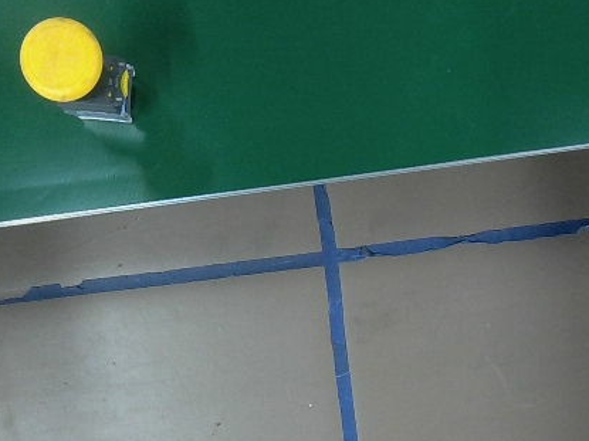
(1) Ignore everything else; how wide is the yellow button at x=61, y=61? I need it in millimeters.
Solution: 40 mm.
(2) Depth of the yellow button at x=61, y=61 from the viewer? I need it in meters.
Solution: 0.324 m.
